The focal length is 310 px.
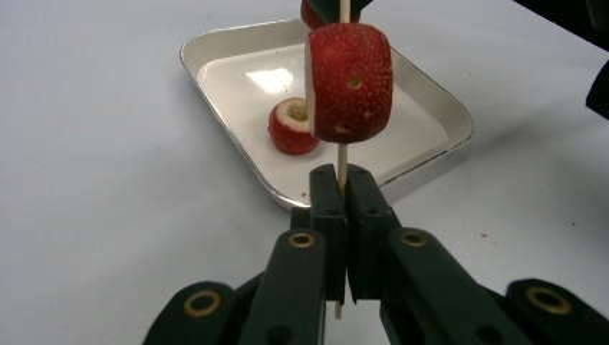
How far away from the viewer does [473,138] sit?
219mm

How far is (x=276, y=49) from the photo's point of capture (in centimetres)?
23.5

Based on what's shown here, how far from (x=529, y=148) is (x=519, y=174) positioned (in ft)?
0.11

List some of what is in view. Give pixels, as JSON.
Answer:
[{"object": "thin wooden skewer", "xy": [342, 153]}]

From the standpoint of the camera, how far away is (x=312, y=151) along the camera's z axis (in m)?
0.18

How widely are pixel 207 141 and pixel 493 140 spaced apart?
196 mm

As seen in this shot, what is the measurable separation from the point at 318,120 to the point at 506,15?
1.481 feet

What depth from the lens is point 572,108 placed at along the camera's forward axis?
10.73 inches

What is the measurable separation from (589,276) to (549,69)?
0.792 ft

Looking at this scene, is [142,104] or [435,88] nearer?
[142,104]

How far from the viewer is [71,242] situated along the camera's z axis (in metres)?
0.12

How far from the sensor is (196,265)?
0.13m

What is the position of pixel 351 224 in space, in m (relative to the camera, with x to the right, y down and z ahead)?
(0.012, 0.013, 0.080)

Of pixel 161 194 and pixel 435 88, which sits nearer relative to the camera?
pixel 161 194

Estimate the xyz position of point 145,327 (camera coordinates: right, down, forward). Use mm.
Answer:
(-58, 56, 112)

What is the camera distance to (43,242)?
0.12 m

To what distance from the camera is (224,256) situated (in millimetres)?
134

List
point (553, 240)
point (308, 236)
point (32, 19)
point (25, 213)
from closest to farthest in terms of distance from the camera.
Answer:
point (308, 236), point (25, 213), point (553, 240), point (32, 19)
